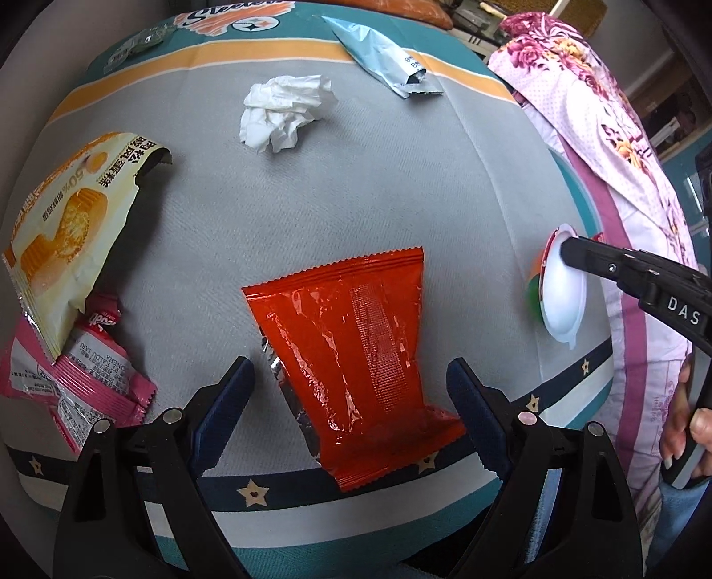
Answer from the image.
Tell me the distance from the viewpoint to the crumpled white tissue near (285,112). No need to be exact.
Depth: 13 centimeters.
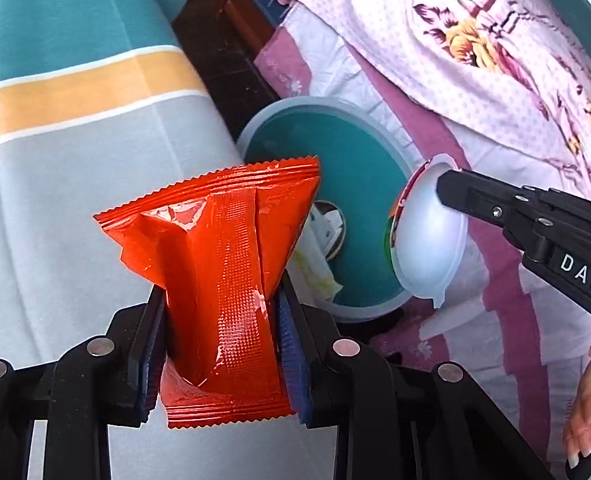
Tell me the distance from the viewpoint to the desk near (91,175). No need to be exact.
Depth: 19 centimeters.
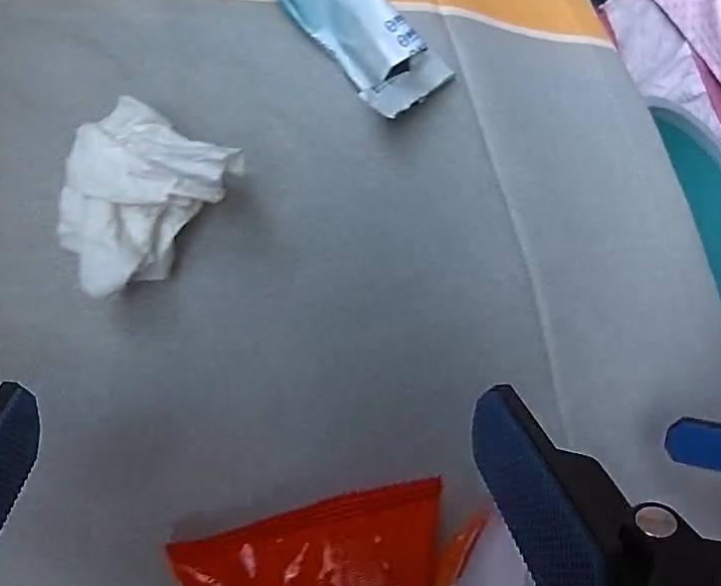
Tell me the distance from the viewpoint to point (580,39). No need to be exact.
Depth: 35 centimeters.
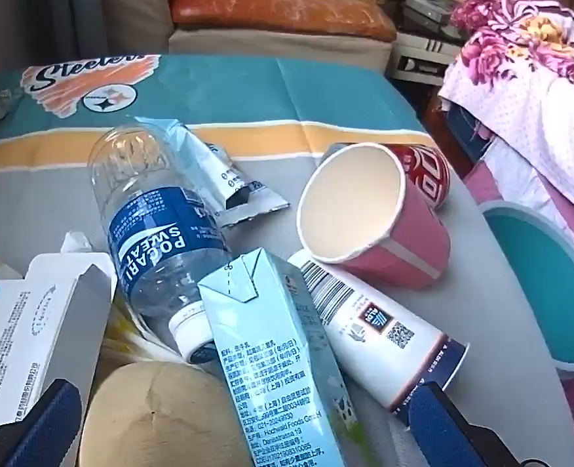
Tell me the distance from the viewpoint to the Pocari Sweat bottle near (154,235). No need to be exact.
Depth: 20 centimeters.
